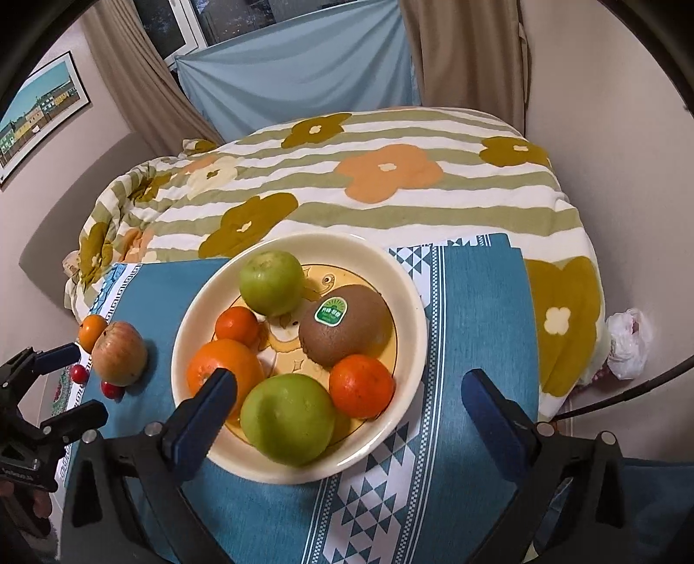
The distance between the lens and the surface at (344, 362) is 15.0 cm.
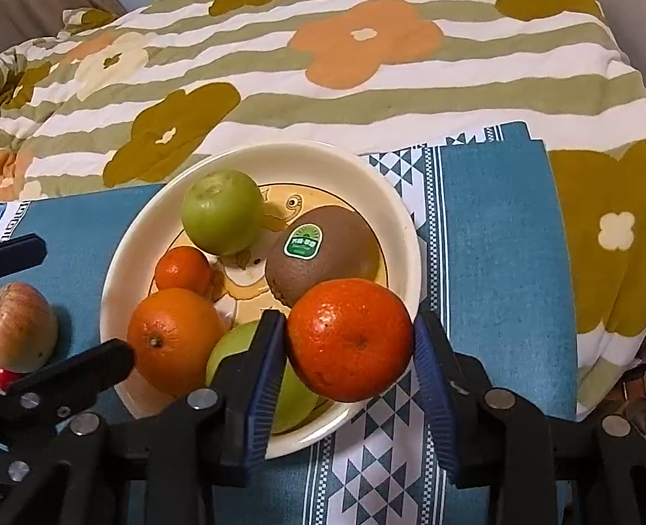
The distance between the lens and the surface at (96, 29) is 108.6 cm.
